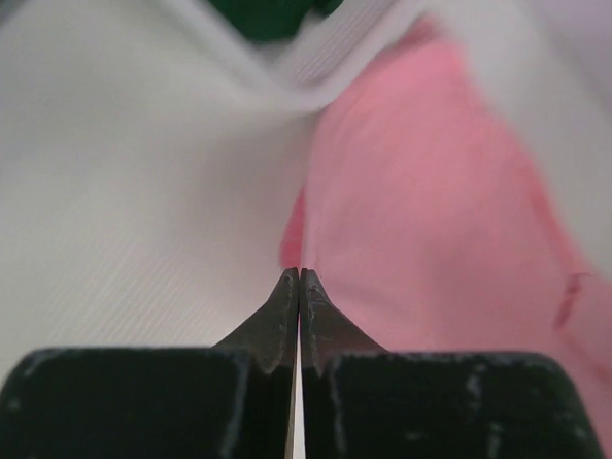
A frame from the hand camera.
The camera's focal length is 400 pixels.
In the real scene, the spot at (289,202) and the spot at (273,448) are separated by 29.8 centimeters, point to point.
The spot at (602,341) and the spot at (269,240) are 45.3 centimeters apart.
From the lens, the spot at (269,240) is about 34.7 centimeters away.
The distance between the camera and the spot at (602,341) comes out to 50.2 centimeters.
